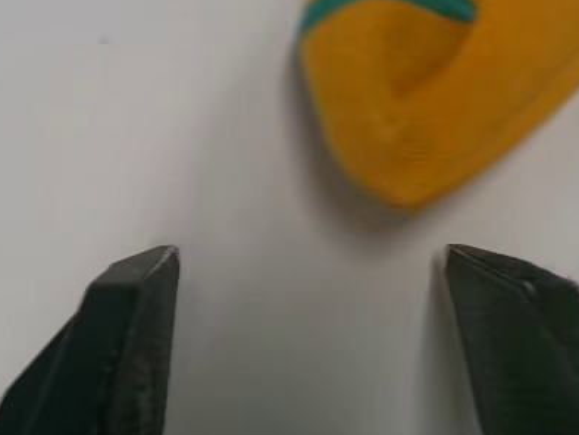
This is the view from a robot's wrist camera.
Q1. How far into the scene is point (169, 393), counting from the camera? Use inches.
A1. about 4 inches

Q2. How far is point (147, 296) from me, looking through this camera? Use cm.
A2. about 7 centimeters

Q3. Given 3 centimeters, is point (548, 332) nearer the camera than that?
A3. no

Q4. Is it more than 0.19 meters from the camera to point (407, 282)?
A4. no

